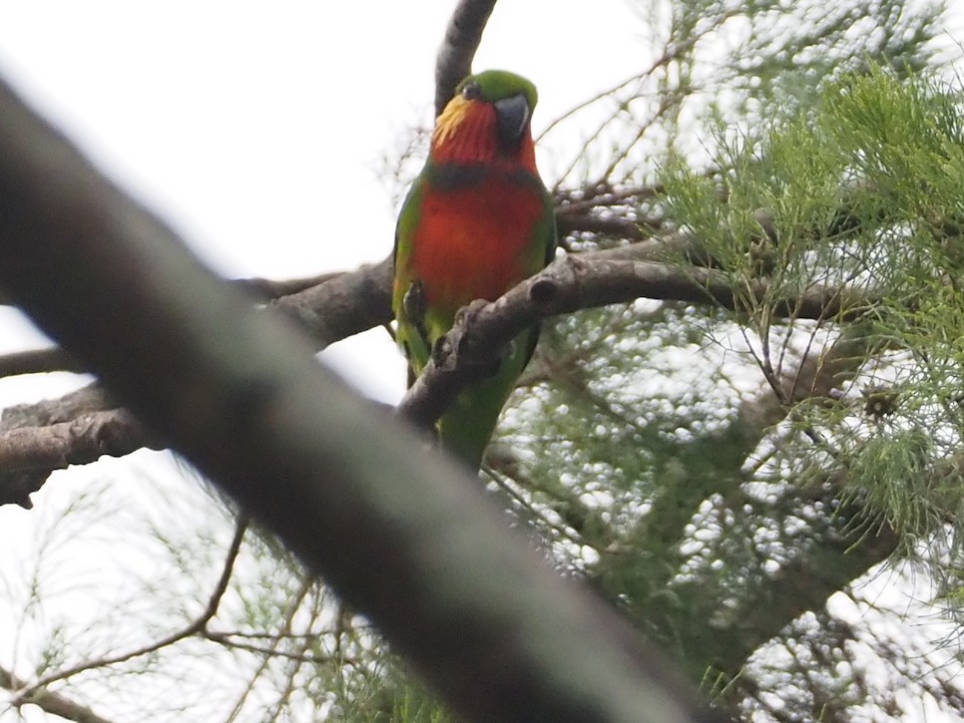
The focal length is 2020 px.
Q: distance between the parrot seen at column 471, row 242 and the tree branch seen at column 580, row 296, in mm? 235 millimetres
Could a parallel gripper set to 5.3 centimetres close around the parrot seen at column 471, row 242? no
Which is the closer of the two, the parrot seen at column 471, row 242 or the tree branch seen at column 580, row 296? the tree branch
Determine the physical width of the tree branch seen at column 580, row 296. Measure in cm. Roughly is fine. 2 centimetres
